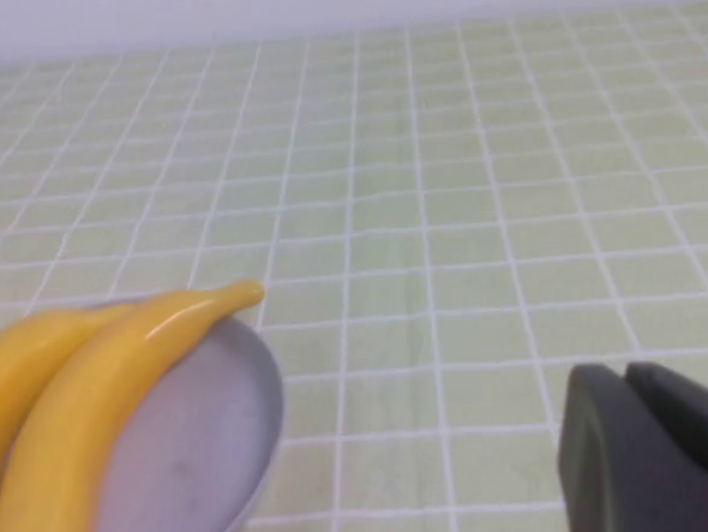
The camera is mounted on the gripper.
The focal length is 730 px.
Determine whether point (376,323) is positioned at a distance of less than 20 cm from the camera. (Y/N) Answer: N
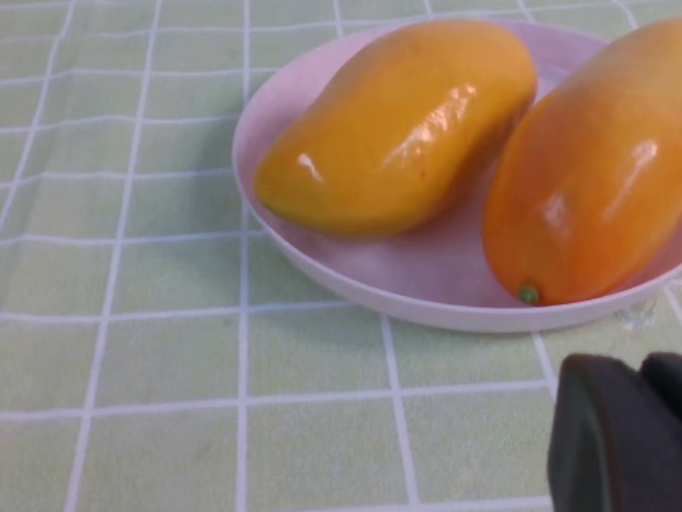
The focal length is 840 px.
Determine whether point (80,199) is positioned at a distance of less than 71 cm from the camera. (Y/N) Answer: Y
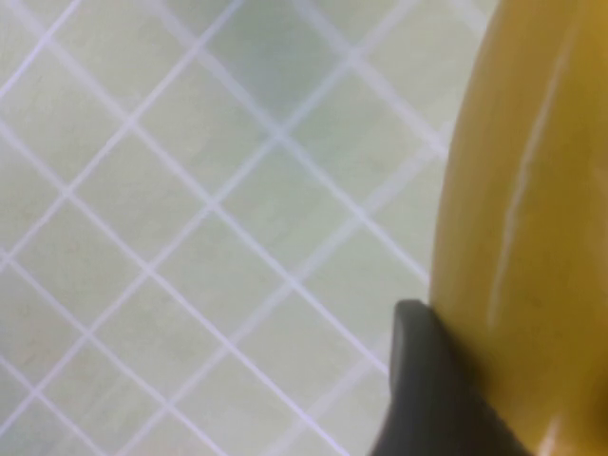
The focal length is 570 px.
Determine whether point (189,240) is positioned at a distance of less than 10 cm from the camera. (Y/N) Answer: N
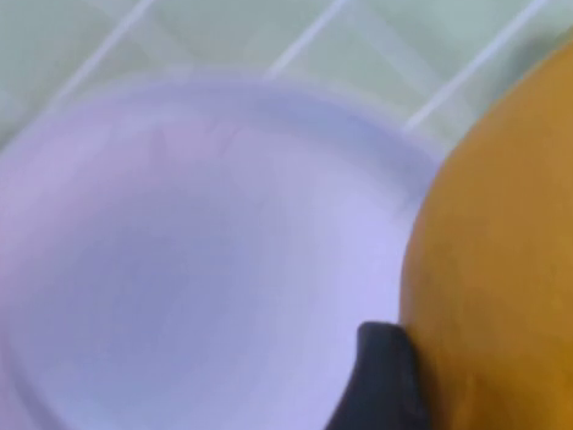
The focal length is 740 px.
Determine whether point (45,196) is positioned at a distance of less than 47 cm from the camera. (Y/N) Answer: Y
